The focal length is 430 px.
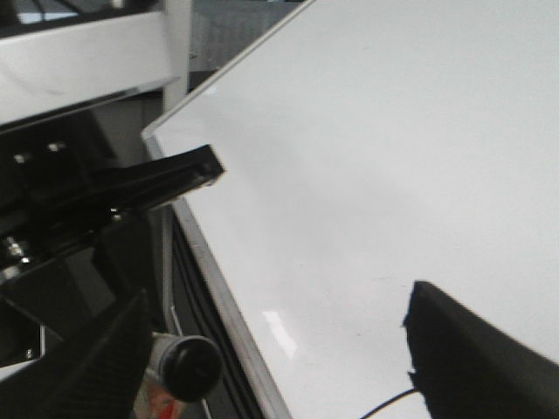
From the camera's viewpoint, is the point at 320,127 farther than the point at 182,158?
Yes

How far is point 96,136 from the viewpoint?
0.18 m

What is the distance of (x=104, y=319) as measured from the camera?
0.10 metres

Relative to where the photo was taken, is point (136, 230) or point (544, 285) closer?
point (136, 230)

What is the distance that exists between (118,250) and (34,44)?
8.7cm

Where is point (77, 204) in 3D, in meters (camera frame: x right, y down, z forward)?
(-0.082, 0.002, 0.171)

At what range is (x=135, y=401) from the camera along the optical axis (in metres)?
0.09

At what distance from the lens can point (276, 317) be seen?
1.324 feet

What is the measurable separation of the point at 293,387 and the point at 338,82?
0.36 meters

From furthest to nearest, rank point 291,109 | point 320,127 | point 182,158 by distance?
point 291,109 → point 320,127 → point 182,158

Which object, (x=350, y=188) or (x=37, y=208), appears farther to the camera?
(x=350, y=188)

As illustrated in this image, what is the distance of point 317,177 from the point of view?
1.558ft

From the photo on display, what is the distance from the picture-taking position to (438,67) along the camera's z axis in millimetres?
480

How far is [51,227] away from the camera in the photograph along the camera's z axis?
0.586 feet

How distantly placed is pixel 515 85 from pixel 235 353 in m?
0.37

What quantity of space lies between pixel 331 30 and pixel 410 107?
8.51 inches

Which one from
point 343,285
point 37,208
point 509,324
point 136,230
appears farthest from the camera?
point 343,285

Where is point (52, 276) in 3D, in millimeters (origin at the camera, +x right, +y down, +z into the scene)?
(-84, 28, 158)

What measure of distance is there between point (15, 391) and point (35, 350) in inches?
19.60

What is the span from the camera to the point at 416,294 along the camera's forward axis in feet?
0.35

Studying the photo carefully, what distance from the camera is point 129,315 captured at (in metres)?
0.10

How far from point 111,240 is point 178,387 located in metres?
0.08

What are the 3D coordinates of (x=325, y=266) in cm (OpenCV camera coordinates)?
(4.0, 6.3, 40.8)
